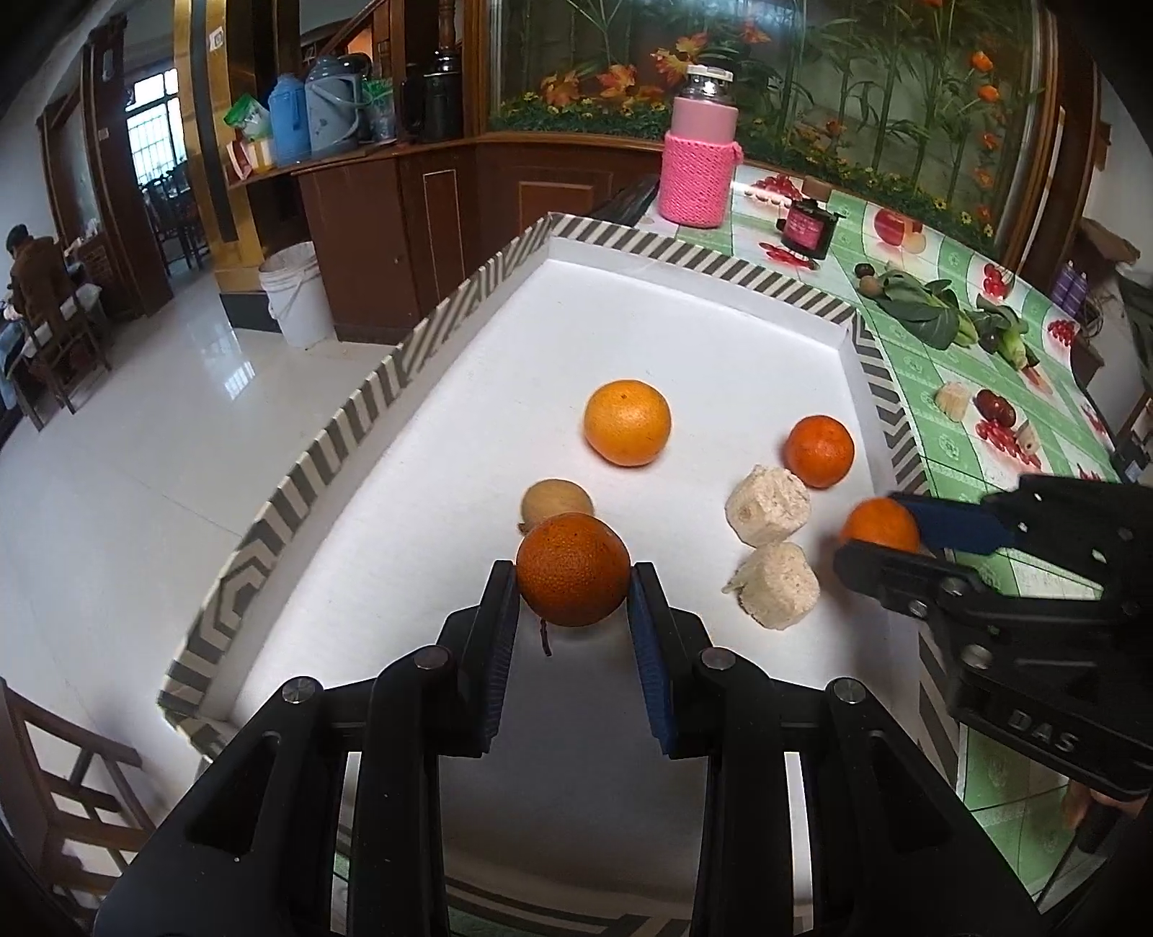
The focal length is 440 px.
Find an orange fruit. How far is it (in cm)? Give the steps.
Location: (626, 414)
Edges: (584, 423), (671, 423)
Span in the image = 671 - 584 = 87 px
Actual span ~ 3.3 cm
Distance = focal length * actual span / span in the image = 440 * 3.3 / 87 = 16.7 cm
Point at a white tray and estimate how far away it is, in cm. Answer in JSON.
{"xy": [574, 811], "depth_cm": 9.7}
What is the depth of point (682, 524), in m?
0.162
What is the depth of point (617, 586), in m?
0.112
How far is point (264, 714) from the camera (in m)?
0.056
